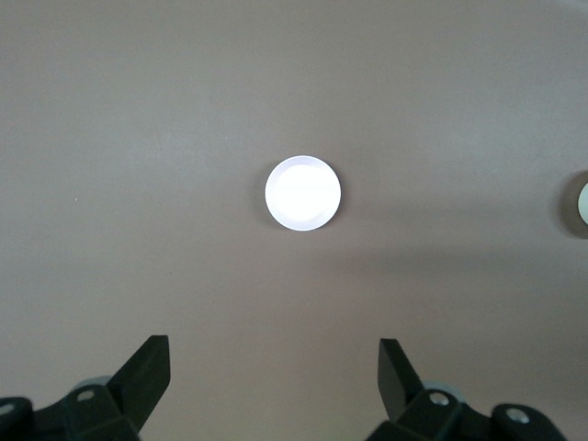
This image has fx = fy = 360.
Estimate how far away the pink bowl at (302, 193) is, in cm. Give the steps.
True span: about 12.3 cm
Edge pixels: (303, 155), (303, 231)
Apparent span = 231 - 155 = 76 px
Depth = focal length * true span / apparent span = 360 * 12.3 / 76 = 58.3 cm
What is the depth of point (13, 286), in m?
0.636
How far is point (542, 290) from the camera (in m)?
0.618
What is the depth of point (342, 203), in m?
0.608
